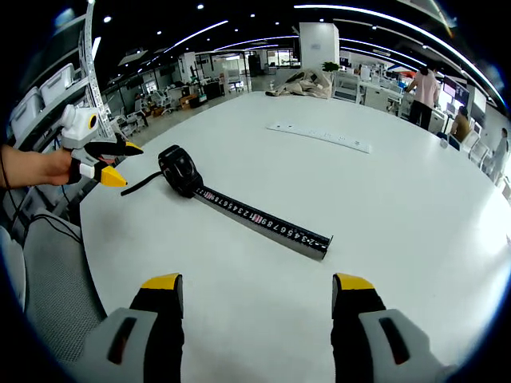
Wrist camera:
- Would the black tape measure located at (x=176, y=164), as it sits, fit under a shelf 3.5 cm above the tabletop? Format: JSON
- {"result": false}
